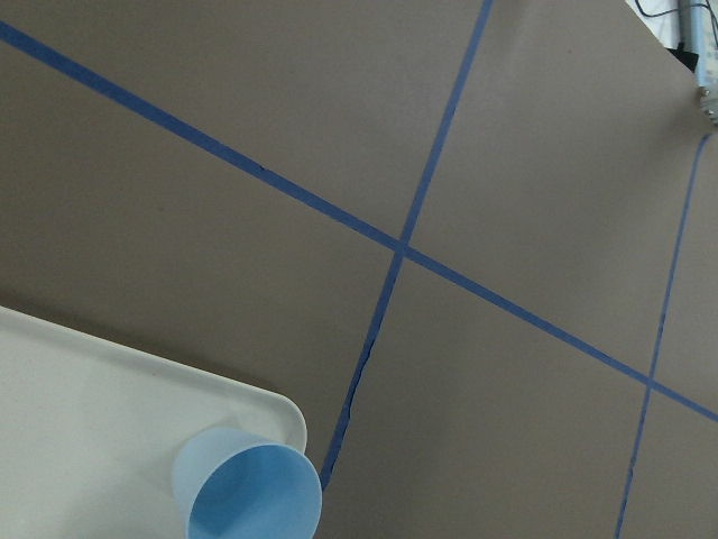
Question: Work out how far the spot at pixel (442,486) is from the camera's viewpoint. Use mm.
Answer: Close to 456 mm.

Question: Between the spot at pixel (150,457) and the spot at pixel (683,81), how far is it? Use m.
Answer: Just about 0.745 m.

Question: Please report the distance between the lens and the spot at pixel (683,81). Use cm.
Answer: About 67.2 cm from the camera.

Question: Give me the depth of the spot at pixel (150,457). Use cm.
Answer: I'd estimate 32.9 cm.

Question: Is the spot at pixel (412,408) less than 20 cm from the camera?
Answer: no

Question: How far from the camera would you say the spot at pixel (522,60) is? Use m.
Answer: The spot at pixel (522,60) sits about 0.515 m away.

